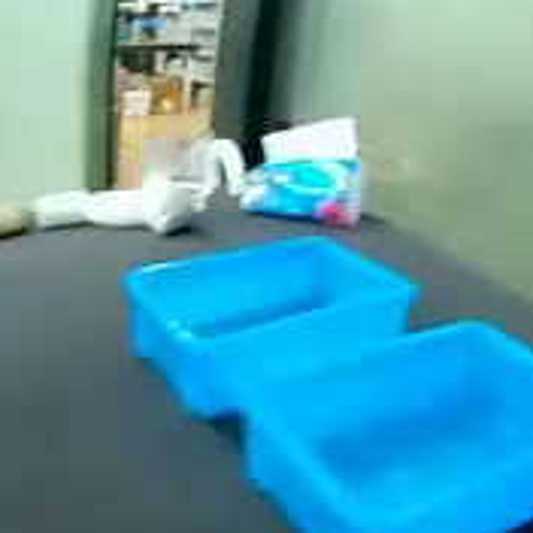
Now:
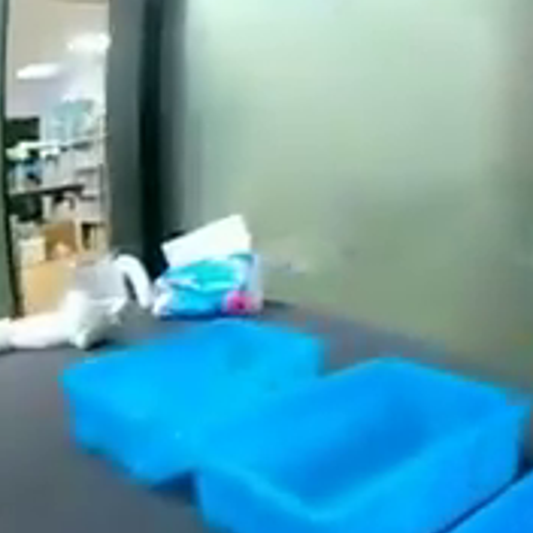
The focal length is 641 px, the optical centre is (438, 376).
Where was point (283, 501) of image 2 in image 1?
[331, 494]
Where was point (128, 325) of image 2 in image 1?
[214, 214]
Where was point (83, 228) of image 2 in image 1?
[192, 87]
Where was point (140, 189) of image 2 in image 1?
[250, 72]
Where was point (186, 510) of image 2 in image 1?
[232, 455]
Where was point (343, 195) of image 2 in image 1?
[462, 119]
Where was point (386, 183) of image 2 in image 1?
[510, 116]
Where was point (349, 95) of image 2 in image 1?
[486, 15]
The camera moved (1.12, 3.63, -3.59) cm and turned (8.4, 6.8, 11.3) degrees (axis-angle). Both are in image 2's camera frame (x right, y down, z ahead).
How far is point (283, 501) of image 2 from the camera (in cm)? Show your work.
In image 1: (331, 494)
Lens distortion: too large to triangulate
Depth ~ 26.2 cm
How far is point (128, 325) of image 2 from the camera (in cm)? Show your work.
In image 1: (214, 214)
Lens distortion: too large to triangulate
Depth ~ 68.1 cm
